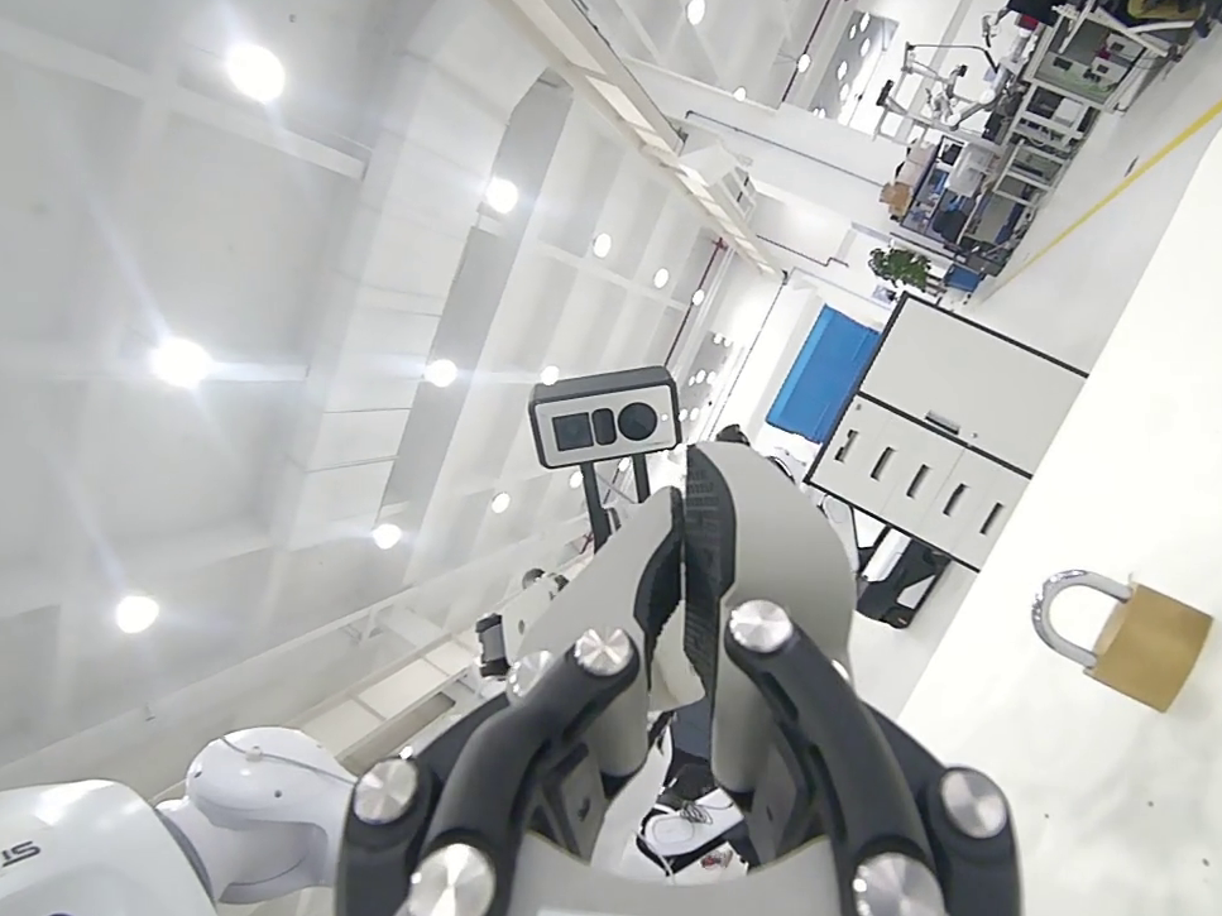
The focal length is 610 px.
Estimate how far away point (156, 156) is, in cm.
260.6
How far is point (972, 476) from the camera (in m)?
2.00
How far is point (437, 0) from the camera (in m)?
3.36
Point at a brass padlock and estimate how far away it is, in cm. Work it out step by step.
Position in the image: (1144, 643)
Edges: (1093, 679), (1138, 582)
Span in the image = √((1138 - 1093)² + (679 - 582)²) = 107 px
Physical span ≈ 4.8 cm
Depth = focal length · physical span / span in the image = 610 · 4.8 / 107 = 27.4 cm
